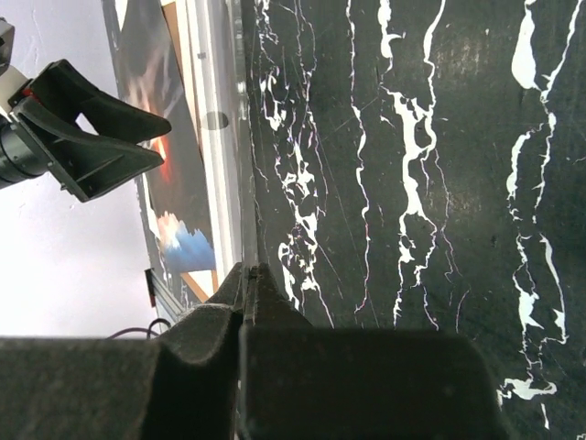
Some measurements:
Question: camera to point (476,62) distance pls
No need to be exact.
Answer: 0.17 meters

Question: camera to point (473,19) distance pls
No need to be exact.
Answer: 0.16 meters

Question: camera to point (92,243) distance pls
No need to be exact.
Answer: 0.79 meters

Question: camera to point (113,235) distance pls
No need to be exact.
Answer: 0.81 meters

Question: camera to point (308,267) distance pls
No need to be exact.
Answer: 0.31 meters

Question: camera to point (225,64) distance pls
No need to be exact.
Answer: 0.33 meters

